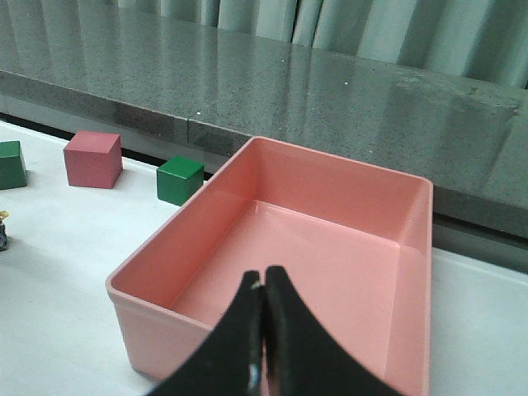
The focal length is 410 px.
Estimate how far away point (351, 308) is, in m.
0.44
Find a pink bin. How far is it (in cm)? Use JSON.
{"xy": [345, 223], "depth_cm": 56.4}
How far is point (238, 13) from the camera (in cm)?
116.4
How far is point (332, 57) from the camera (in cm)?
105.0
